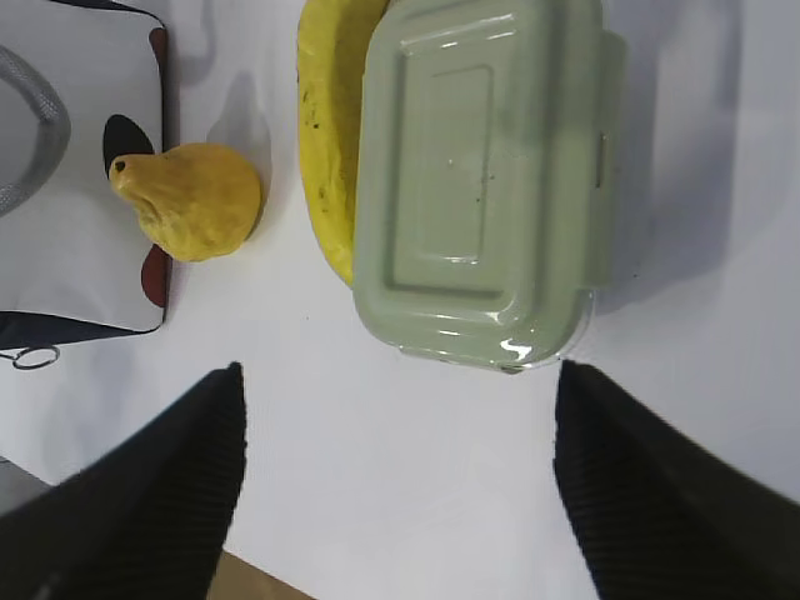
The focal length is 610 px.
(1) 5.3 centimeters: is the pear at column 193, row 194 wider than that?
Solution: yes
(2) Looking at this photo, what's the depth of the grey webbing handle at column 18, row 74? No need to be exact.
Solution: roughly 33 centimeters
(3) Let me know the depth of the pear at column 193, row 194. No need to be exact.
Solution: roughly 35 centimeters
